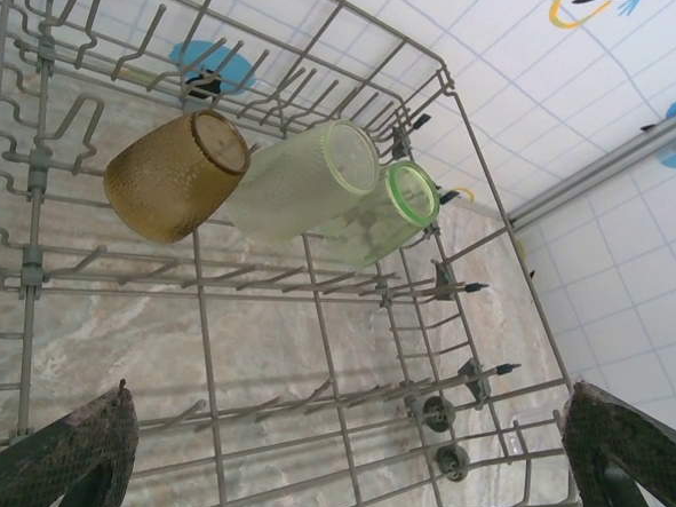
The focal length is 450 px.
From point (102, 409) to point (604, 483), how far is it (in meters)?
0.09

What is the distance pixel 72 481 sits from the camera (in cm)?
7.4

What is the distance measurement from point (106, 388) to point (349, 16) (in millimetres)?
400

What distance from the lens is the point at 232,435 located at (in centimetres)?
34.2

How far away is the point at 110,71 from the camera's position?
40.2cm

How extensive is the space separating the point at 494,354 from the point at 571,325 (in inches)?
10.16

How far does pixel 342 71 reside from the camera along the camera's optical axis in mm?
506

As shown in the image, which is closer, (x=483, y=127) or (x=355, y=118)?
(x=355, y=118)

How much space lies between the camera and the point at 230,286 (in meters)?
0.37

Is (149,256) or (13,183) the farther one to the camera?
(149,256)

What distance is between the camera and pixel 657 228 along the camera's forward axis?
69.3cm

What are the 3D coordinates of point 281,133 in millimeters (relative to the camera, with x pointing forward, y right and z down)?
(521, -65, -139)

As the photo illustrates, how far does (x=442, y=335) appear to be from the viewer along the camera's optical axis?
552 mm

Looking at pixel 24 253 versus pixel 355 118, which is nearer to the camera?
pixel 24 253

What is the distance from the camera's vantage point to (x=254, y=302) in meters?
0.41

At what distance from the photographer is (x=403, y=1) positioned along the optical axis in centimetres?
44.6

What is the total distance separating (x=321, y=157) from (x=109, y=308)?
0.19m

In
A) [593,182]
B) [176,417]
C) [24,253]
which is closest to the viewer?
[24,253]

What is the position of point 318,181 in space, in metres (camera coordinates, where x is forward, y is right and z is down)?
(0.320, -0.014, -0.051)

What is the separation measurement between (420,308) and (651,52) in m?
0.44

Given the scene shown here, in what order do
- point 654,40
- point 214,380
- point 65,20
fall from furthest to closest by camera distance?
point 654,40, point 65,20, point 214,380

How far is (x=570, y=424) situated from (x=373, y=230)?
0.32 m

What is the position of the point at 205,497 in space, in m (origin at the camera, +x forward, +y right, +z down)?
(0.311, -0.092, 0.170)
